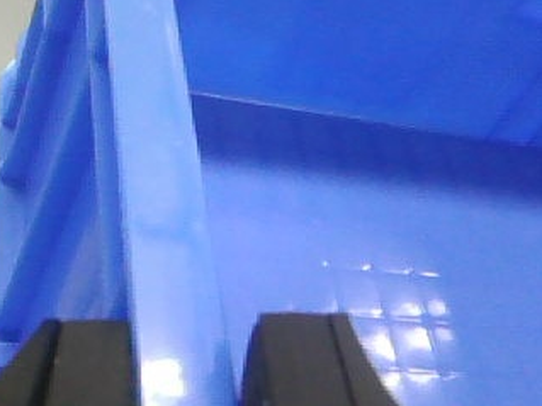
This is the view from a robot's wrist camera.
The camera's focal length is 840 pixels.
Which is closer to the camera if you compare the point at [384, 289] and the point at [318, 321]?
the point at [318, 321]
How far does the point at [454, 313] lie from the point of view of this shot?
about 38.9 centimeters
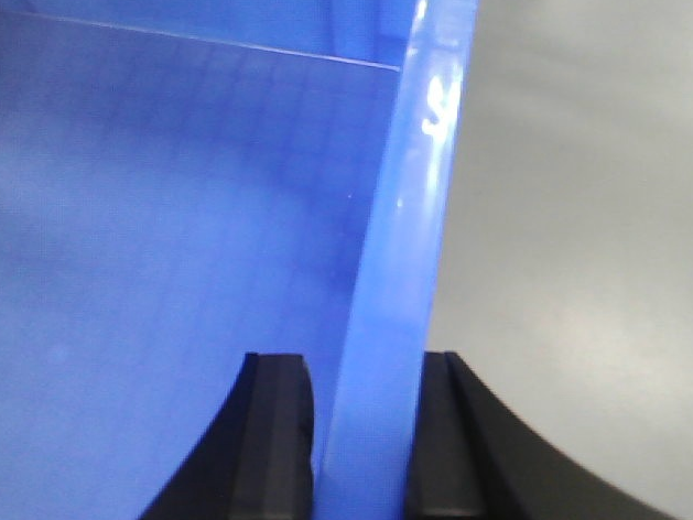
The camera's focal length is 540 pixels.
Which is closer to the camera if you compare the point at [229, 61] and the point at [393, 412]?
the point at [393, 412]
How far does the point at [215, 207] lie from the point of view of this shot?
about 28.6 centimeters
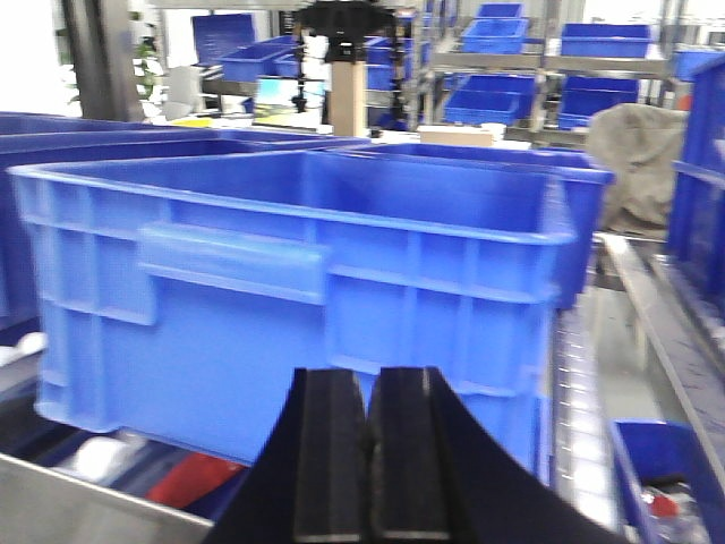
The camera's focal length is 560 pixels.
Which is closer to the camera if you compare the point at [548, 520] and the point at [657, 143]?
the point at [548, 520]
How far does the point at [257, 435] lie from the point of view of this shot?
about 33.0 centimeters
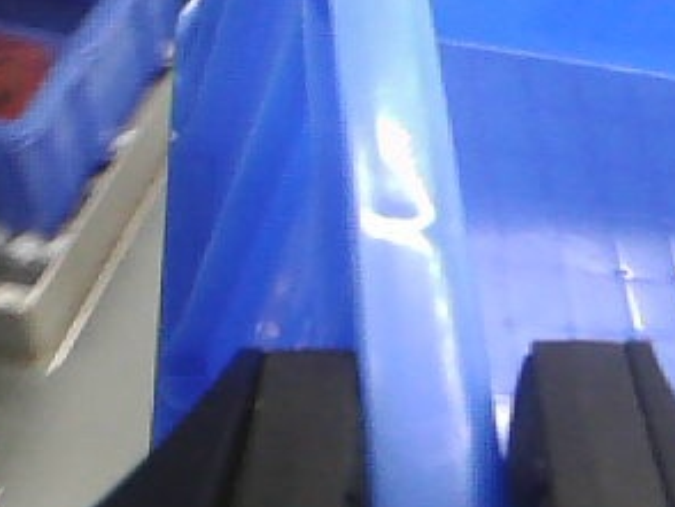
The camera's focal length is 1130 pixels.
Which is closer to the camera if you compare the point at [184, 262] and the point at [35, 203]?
the point at [184, 262]
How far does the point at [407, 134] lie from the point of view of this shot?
about 11.7 centimeters
